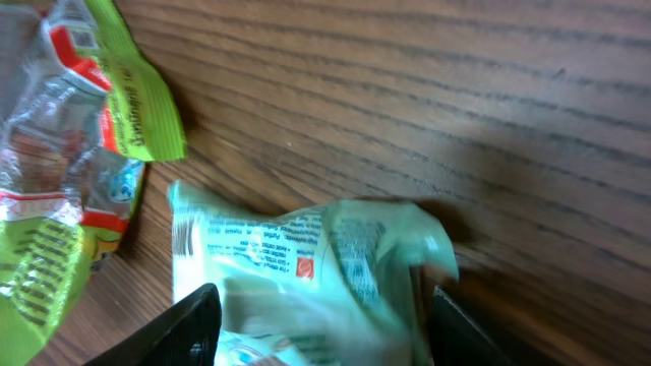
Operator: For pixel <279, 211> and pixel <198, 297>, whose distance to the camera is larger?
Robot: pixel <279, 211>
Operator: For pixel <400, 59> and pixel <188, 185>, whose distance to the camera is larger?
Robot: pixel <188, 185>
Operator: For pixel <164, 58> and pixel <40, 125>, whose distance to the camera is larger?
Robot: pixel <164, 58>
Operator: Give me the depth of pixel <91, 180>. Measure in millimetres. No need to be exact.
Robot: 162
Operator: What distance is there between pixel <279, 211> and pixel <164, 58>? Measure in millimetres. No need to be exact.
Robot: 104
